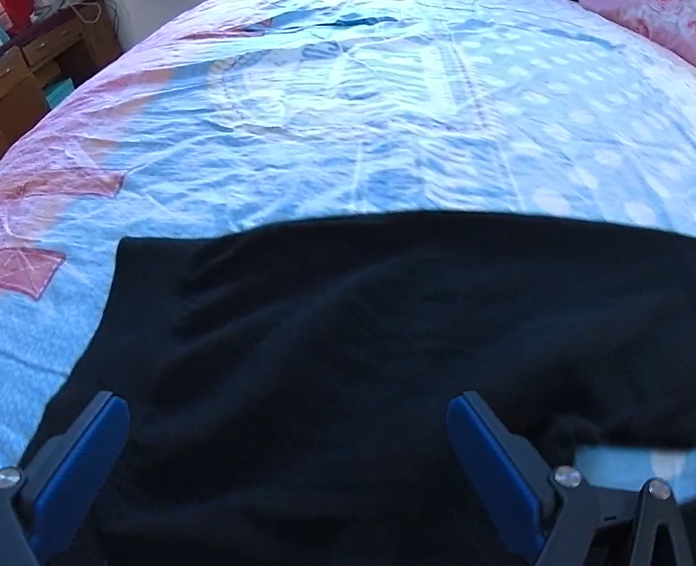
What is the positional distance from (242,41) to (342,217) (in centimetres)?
49.2

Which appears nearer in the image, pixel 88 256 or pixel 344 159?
pixel 88 256

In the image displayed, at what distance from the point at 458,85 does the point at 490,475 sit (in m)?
0.406

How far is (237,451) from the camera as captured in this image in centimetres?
14.7

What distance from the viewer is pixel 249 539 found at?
12.1cm

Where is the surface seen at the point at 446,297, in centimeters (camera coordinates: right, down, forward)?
(5.3, 0.8, 20.1)

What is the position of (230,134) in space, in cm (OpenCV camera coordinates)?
(-10.9, -14.3, 33.6)

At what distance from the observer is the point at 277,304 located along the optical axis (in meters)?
0.199

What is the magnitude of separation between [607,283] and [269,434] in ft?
0.710

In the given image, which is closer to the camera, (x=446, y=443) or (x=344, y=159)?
(x=446, y=443)

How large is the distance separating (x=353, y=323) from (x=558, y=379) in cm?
10.5

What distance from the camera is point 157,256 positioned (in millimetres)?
209

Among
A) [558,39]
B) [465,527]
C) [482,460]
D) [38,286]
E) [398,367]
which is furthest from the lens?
[558,39]

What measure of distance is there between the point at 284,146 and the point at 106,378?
0.236 metres

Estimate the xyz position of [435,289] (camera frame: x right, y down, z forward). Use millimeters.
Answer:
(47, 3, 204)

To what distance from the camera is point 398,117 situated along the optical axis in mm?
333

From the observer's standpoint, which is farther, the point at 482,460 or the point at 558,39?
the point at 558,39

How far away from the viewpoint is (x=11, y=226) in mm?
255

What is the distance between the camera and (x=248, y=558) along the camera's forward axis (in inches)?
4.55

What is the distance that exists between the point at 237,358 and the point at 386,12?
0.718 m

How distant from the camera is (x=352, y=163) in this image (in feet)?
0.955

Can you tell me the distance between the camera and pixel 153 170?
0.995 ft

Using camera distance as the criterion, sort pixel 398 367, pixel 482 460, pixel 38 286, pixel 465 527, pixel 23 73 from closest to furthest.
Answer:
pixel 482 460 → pixel 465 527 → pixel 398 367 → pixel 38 286 → pixel 23 73
